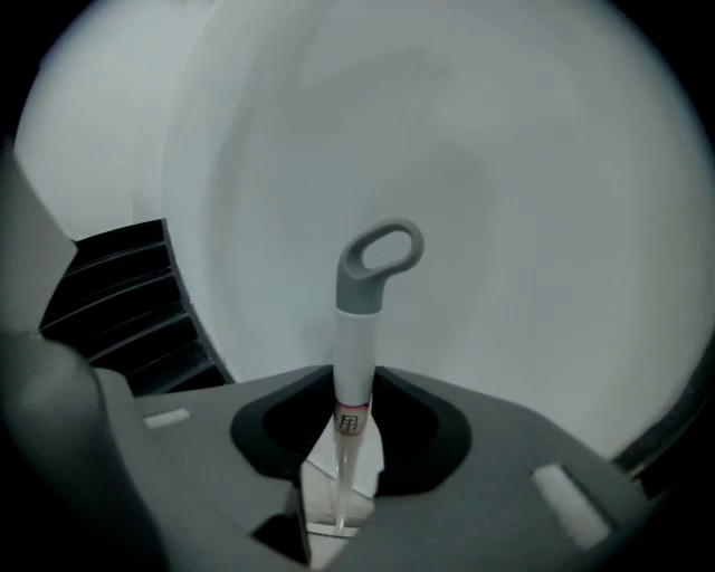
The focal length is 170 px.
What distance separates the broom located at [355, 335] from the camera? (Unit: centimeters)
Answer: ~8.3 centimeters.
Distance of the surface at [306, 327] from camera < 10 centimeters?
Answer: No.
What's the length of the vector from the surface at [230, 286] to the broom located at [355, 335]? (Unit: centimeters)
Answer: ~28.4 centimeters.
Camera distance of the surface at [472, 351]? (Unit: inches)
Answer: ~3.9 inches.
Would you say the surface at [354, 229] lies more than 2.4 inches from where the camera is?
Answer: Yes.
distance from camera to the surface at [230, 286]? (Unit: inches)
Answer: ~10.1 inches.
